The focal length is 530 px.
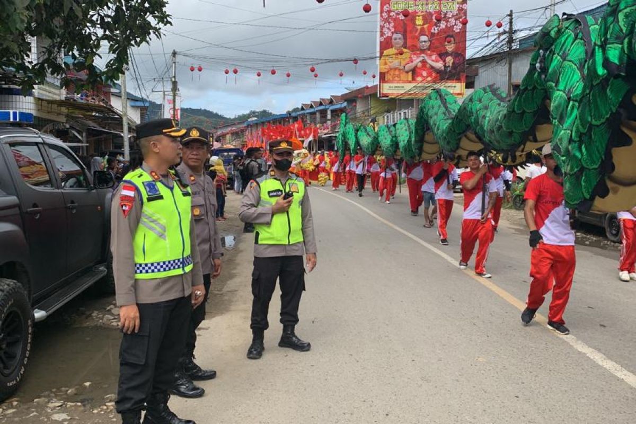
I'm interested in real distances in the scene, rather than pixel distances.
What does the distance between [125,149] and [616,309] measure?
754 inches

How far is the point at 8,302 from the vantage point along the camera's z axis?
11.2ft

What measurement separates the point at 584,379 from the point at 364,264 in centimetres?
435

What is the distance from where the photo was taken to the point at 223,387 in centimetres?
380

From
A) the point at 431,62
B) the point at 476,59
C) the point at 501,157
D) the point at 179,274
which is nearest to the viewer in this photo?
the point at 179,274

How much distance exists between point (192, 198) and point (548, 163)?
3.44m

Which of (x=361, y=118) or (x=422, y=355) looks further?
(x=361, y=118)

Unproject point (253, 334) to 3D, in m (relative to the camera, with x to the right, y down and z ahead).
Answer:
(-0.55, 1.04, 4.48)

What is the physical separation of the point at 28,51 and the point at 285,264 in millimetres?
4367

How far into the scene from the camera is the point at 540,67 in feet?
18.7

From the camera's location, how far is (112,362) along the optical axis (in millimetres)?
4297

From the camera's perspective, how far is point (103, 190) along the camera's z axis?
5.77 m

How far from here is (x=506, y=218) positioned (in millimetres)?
14492

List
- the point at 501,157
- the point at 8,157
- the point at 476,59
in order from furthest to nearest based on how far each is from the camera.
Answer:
the point at 476,59 > the point at 501,157 > the point at 8,157

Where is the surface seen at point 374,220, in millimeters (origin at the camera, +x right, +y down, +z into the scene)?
(1425, 221, 13352)

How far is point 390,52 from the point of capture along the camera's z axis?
105ft

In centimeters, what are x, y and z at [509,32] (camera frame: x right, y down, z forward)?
(667, -625, 1842)

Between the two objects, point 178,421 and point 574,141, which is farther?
point 574,141

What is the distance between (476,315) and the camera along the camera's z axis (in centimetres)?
542

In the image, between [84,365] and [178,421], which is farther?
[84,365]

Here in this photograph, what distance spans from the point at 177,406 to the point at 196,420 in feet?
0.82

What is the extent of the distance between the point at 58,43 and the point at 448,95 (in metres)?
7.58

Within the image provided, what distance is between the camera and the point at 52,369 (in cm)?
416
